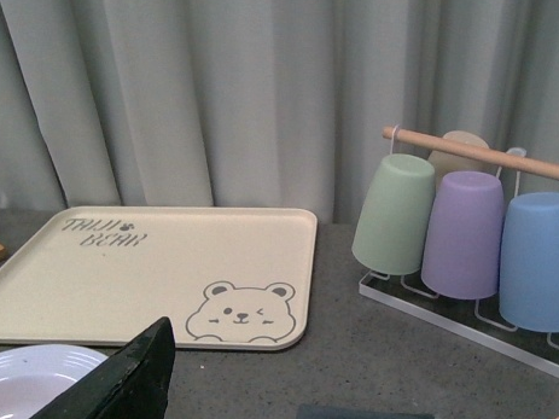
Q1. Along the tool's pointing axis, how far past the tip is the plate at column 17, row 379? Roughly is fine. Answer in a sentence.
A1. Ignoring sideways offset, the plate at column 17, row 379 is ahead of the fingertips along the gripper's pointing direction by 8in.

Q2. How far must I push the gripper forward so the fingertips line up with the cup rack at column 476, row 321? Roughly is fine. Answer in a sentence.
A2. The forward offset of the cup rack at column 476, row 321 from the gripper's fingertips along the approach axis is 12in.

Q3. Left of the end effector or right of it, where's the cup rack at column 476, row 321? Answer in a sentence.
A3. In the photo, the cup rack at column 476, row 321 is found to the right of the gripper.

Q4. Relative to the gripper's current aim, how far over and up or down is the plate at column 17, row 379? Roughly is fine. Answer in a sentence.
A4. To point right at the plate at column 17, row 379, I need to shift 11in left and 10in down.

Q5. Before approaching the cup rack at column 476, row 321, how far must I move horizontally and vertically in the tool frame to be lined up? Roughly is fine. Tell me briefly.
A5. The gripper should go 6in right and 10in down.

